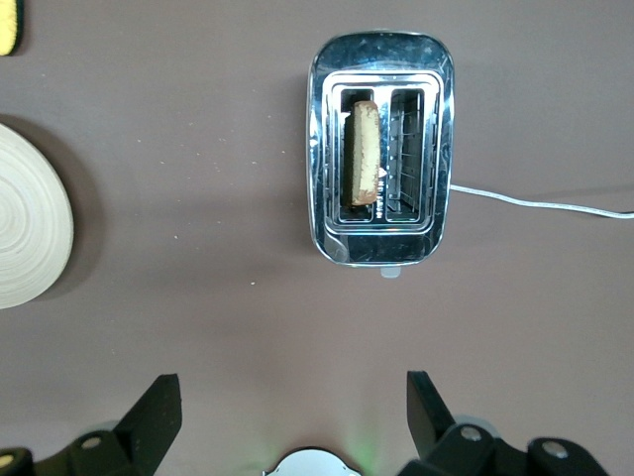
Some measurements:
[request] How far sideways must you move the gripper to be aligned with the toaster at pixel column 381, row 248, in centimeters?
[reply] 8.3 right
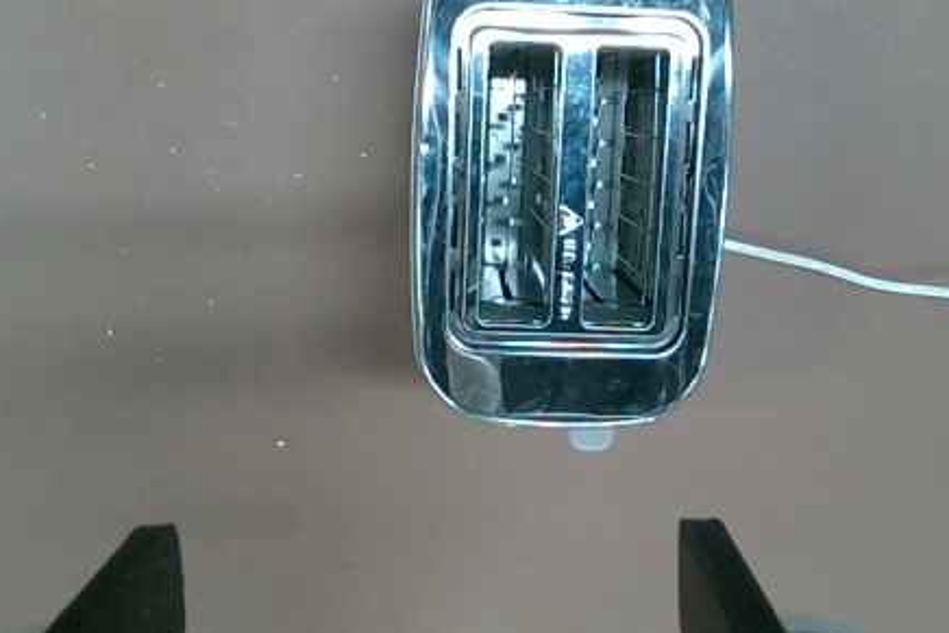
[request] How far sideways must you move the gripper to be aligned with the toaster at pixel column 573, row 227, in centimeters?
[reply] 5.6 right
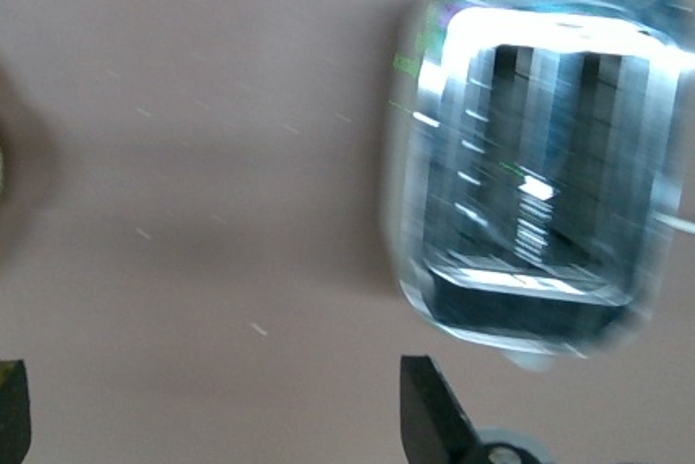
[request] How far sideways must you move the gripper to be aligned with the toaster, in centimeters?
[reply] 19.3 right
